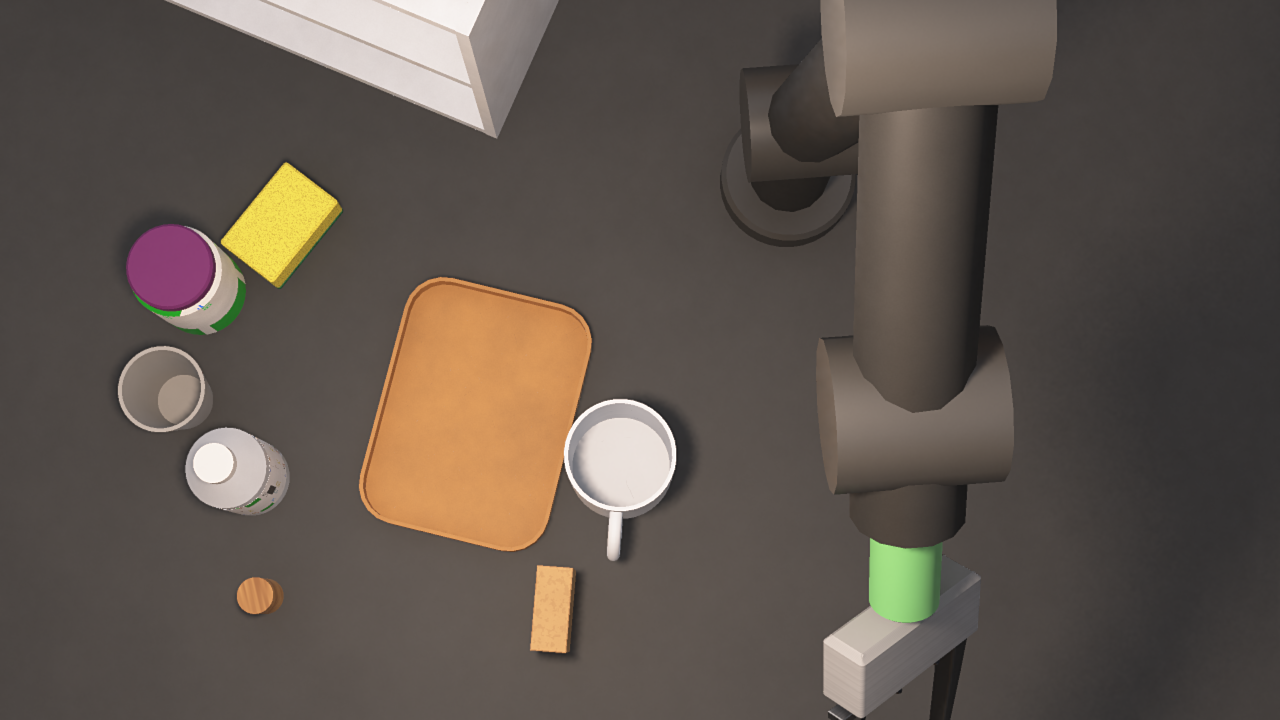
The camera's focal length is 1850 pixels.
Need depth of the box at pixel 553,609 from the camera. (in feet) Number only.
4.7

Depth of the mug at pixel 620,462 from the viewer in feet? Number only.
5.0

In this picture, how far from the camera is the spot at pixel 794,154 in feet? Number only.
4.3

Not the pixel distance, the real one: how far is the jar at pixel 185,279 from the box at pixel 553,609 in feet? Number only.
1.3

